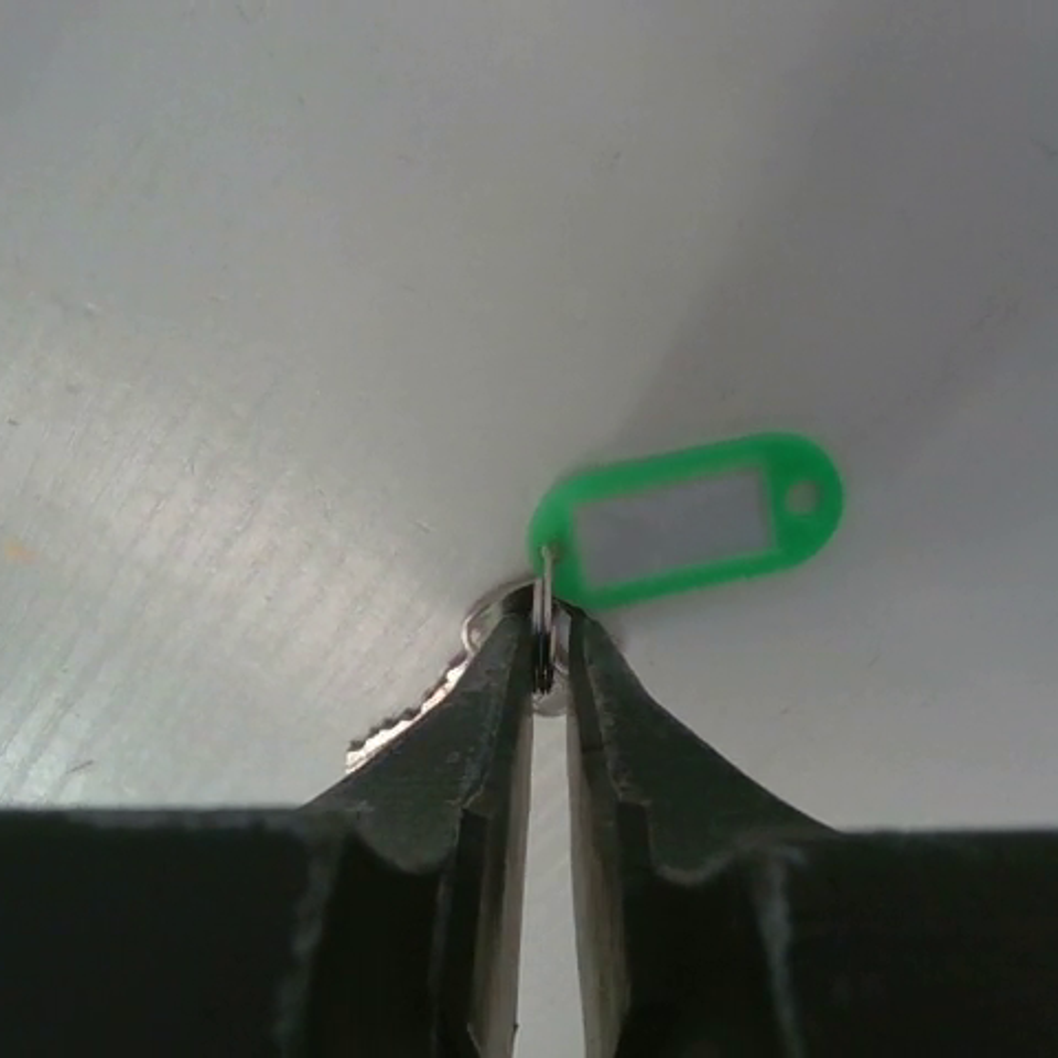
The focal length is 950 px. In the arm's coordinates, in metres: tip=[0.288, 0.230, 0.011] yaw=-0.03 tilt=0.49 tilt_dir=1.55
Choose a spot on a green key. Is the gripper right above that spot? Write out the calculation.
Green key: at (686, 519)
Going straight down, the gripper lands at: (547, 623)
Error right in the picture ≈ 0.021 m
Error up in the picture ≈ 0.018 m
Picture right, in the arm's axes = (cos(yaw), sin(yaw)) = (cos(-0.03), sin(-0.03)) = (1.000, -0.030)
Picture up, in the arm's axes = (-sin(yaw), cos(yaw)) = (0.030, 1.000)
Move = error right × picture right + error up × picture up = 0.021 × (1.000, -0.030) + 0.018 × (0.030, 1.000) = (0.022, 0.017) m
Goal = tip + move = (0.288, 0.230) + (0.022, 0.017) = (0.310, 0.247) m
Length of the move = √(0.022² + 0.017²) = 0.028 m
Lined up (within 0.02 m)? 0.028 ≥ 0.02, so no
